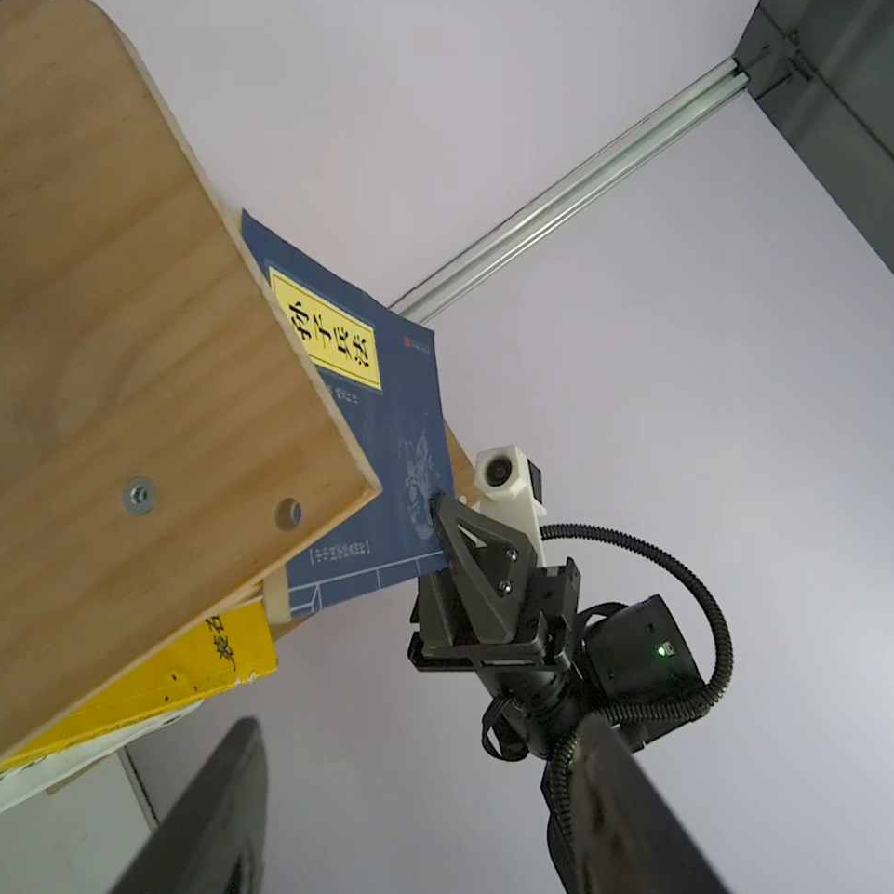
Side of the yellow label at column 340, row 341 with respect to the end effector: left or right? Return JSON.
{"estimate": "left"}
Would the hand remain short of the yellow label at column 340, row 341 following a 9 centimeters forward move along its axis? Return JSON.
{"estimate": true}
